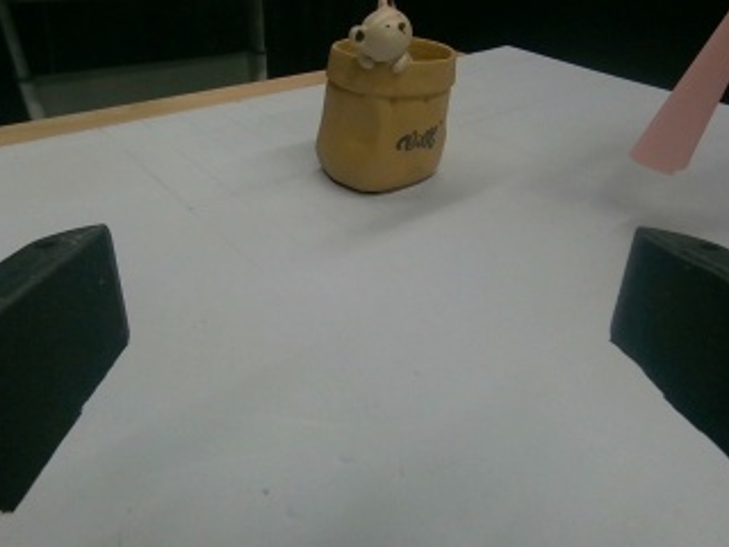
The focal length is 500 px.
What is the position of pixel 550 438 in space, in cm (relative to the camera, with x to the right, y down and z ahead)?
(6.5, 5.8, 17.4)

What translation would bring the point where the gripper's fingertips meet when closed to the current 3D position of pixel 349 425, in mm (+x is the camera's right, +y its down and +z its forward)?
(-6, 57, 65)

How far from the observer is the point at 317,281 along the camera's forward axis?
0.24 metres

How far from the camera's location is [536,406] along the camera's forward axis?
185 mm

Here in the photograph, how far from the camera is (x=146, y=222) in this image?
0.27 meters

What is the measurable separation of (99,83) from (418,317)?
165.2cm

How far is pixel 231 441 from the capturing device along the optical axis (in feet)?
0.54

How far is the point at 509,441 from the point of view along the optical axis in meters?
0.17

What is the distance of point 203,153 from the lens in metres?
0.34

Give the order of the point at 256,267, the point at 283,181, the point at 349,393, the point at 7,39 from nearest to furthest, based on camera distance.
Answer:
1. the point at 349,393
2. the point at 256,267
3. the point at 283,181
4. the point at 7,39

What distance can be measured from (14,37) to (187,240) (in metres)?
1.47

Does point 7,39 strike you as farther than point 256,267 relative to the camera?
Yes

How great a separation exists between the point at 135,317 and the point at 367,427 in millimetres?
110

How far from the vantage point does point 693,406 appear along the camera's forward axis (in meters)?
0.08

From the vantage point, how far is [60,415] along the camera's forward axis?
64mm

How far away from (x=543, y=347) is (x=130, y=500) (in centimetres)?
16.4

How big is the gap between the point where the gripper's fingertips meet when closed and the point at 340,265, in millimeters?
140

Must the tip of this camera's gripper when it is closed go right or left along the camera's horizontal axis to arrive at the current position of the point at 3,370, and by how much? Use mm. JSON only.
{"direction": "left", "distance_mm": 42}

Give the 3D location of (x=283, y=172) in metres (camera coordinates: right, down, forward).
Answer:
(-0.054, -0.067, 0.328)

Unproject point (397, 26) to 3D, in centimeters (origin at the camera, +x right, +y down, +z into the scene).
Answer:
(1.7, -12.6, 25.2)

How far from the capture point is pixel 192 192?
0.30 m

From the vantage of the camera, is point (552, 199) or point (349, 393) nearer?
point (349, 393)

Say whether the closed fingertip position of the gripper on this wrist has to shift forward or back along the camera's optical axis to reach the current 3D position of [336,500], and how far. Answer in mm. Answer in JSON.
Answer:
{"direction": "forward", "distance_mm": 42}

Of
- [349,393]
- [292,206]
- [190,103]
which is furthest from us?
[190,103]

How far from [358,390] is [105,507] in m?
0.09

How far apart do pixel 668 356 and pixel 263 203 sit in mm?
243

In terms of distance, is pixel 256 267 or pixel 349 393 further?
pixel 256 267
